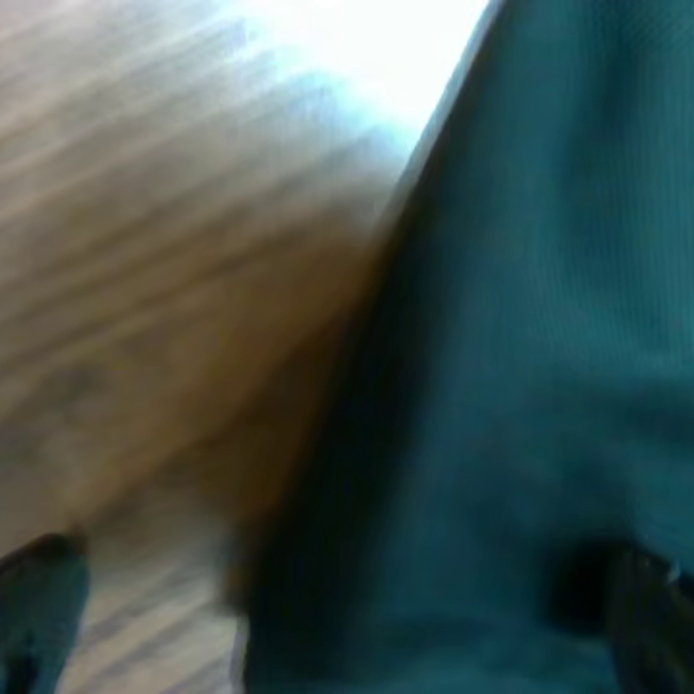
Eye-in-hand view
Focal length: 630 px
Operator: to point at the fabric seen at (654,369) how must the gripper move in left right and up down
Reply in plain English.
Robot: 49 mm to the right and 26 mm up to line up with the fabric seen at (654,369).
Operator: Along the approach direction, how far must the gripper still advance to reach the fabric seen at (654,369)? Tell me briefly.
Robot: Approx. 16 mm.
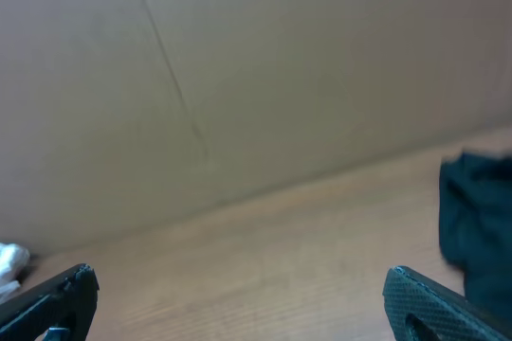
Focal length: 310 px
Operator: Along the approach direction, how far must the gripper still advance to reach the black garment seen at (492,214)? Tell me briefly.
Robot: Approx. 243 mm.
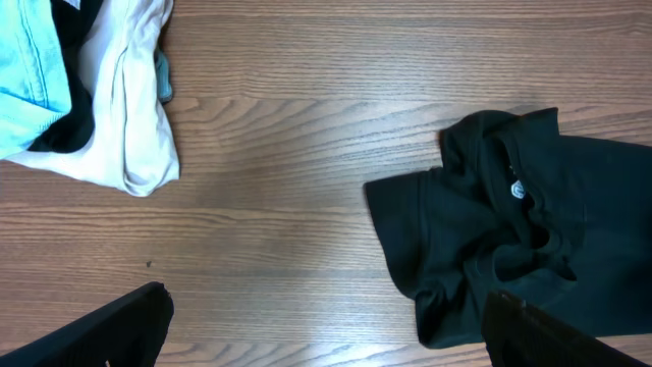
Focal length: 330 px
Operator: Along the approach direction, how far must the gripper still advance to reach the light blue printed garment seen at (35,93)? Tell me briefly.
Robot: Approx. 181 mm.
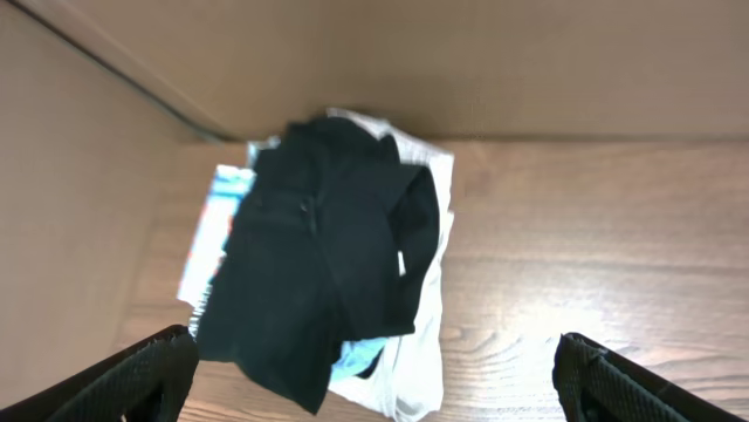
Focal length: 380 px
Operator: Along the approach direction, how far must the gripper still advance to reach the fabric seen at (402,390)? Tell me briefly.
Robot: Approx. 211 mm.
